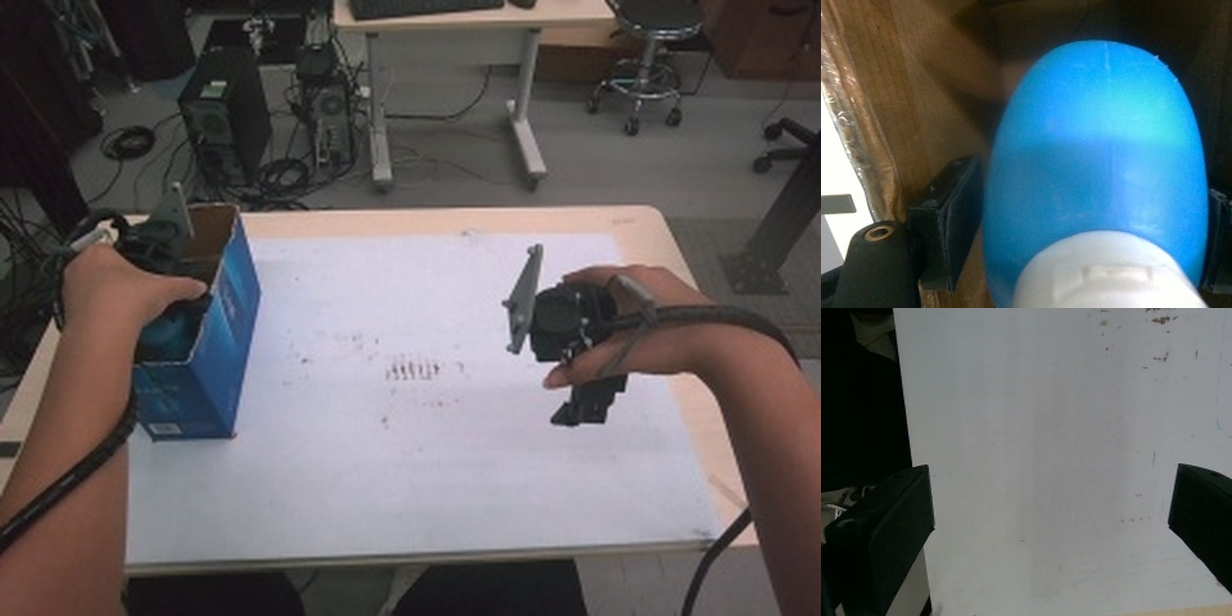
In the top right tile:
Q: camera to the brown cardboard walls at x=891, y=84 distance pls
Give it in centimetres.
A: Approximately 7.5 cm
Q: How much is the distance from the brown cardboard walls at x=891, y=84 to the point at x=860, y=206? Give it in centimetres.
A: Approximately 26.8 cm
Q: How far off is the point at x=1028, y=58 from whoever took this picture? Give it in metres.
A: Approximately 0.206 m
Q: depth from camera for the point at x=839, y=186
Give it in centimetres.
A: Approximately 29.0 cm
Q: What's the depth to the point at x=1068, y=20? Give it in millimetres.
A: Approximately 194 mm
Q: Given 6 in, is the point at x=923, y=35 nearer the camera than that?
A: Yep
